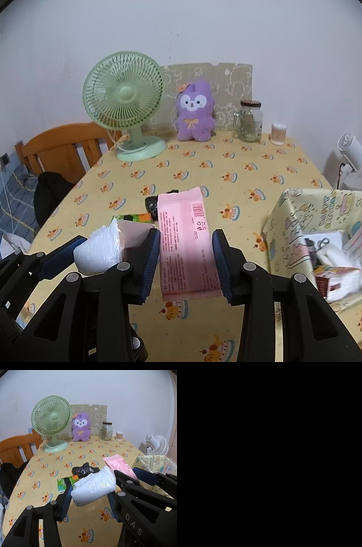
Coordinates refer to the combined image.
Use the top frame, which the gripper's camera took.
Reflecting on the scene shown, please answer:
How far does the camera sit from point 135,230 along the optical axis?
108mm

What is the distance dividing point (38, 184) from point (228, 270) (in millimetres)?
920

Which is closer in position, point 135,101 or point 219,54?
point 135,101

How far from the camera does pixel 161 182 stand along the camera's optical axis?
1.302 feet

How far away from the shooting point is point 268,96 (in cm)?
53.7

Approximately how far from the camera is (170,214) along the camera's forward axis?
131 millimetres

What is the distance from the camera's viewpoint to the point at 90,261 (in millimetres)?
99

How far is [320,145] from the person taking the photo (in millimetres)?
586

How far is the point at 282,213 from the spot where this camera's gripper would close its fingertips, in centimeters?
12.2

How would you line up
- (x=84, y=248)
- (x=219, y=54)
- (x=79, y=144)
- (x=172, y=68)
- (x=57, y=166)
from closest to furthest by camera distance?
(x=84, y=248)
(x=219, y=54)
(x=172, y=68)
(x=79, y=144)
(x=57, y=166)

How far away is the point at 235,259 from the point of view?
8.0 cm

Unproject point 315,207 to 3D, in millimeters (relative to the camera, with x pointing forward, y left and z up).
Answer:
(181, -184, -34)

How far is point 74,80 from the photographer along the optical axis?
580mm

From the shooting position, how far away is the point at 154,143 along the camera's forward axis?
21.82 inches

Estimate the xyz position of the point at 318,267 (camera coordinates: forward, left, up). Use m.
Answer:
(0.138, -0.168, -0.103)

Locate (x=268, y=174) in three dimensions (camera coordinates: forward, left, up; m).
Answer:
(0.381, -0.212, 0.018)

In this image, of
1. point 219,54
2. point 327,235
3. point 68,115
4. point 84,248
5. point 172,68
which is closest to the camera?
point 84,248

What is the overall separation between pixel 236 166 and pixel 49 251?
0.474m

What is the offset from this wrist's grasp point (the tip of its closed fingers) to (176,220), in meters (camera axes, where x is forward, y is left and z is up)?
(0.000, 0.008, 0.015)

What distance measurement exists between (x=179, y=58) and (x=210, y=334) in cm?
73.2

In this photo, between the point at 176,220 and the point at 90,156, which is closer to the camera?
the point at 176,220

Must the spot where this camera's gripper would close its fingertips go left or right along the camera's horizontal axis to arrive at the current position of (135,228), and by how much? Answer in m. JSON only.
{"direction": "left", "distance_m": 0.035}

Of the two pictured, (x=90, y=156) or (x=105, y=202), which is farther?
(x=90, y=156)

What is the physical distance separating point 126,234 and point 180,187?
0.910 feet

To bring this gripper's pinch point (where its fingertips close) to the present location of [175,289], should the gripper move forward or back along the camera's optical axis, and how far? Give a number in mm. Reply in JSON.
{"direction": "back", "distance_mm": 34}

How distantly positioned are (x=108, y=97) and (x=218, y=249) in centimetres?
40.9

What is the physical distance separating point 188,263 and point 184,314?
121 millimetres
